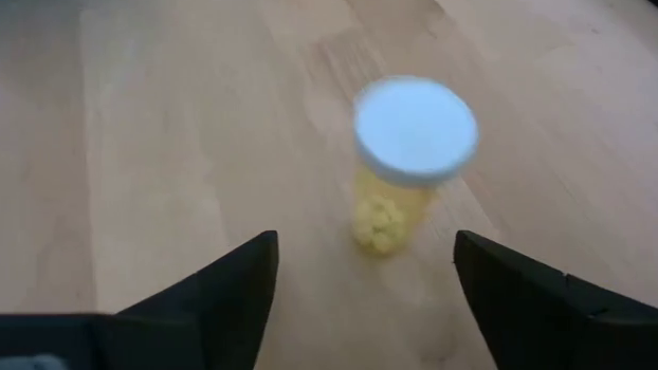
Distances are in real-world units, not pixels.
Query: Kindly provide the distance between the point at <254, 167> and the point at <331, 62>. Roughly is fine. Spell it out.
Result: Three inches
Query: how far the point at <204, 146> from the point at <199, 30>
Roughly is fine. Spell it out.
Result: Three inches
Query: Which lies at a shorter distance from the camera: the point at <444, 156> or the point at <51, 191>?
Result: The point at <444, 156>
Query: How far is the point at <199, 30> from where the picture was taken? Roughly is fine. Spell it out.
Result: Seven inches
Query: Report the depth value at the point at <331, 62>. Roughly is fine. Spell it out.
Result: Seven inches
